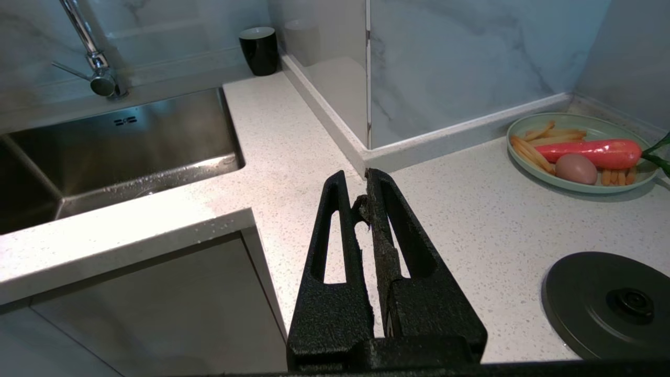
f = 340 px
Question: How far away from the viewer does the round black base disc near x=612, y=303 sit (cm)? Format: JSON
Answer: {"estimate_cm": 32.9}

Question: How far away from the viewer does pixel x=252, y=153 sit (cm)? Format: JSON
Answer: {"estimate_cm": 61.4}

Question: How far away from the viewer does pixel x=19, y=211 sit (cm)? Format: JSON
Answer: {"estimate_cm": 73.1}

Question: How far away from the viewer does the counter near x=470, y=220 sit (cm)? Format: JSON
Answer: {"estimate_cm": 45.1}

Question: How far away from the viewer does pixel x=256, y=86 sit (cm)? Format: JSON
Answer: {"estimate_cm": 82.4}

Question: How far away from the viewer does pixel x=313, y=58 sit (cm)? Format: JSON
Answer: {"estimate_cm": 64.1}

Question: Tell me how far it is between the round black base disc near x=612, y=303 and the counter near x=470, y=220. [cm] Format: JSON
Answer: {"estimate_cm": 16.9}

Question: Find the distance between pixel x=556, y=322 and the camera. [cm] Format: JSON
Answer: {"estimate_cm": 33.2}

